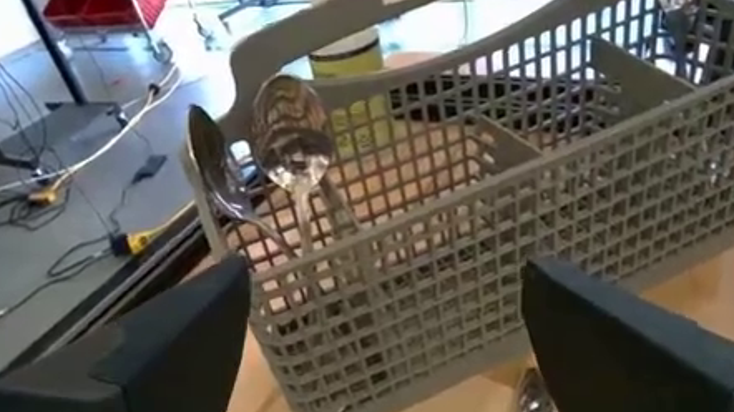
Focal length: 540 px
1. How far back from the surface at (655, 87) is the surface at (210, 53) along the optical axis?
approximately 119.7 inches
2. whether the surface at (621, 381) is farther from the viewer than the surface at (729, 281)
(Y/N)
N
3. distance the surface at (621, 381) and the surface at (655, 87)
approximately 10.8 inches
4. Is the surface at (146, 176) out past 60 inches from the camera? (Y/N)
Y
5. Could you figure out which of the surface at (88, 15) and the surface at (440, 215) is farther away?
the surface at (88, 15)
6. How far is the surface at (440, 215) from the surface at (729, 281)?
approximately 7.9 inches
